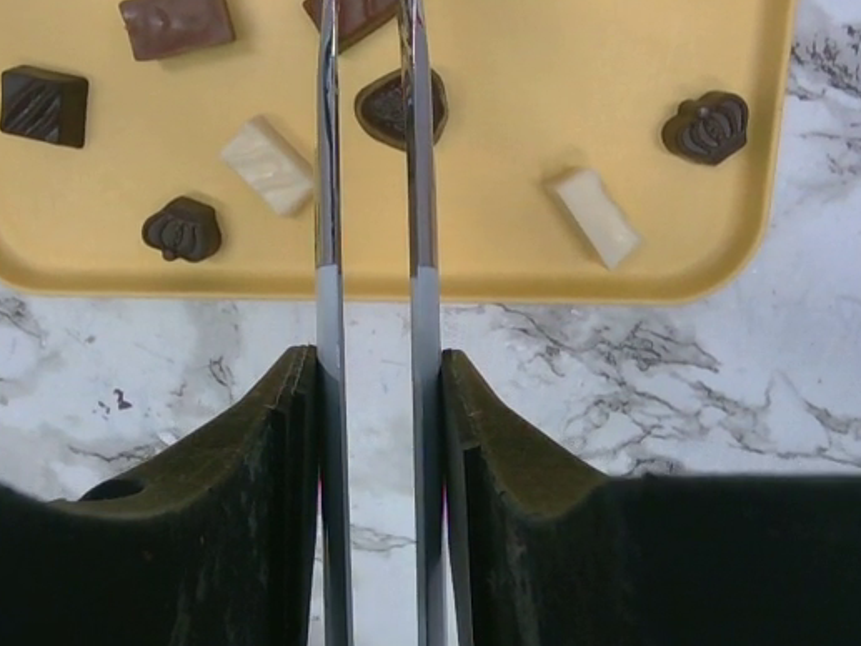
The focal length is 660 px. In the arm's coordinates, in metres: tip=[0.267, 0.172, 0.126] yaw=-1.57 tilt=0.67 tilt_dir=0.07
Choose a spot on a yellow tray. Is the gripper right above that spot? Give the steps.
Yellow tray: at (595, 0)
Going straight down, the gripper lands at: (408, 273)
Offset right in the image: about 0.068 m
Offset up in the image: about 0.098 m
Image right, in the arm's axes = (cos(yaw), sin(yaw)) = (cos(-1.57), sin(-1.57)) = (0.001, -1.000)
Image up, in the arm's axes = (-sin(yaw), cos(yaw)) = (1.000, 0.001)
Move = offset right * image right + offset up * image up = 0.068 * (0.001, -1.000) + 0.098 * (1.000, 0.001) = (0.098, -0.068) m
Goal = tip + move = (0.267, 0.172) + (0.098, -0.068) = (0.365, 0.104) m
Distance to move = sqrt(0.098^2 + (-0.068)^2) = 0.119 m
Lined up (within 0.02 m)? 0.119 >= 0.02, so no
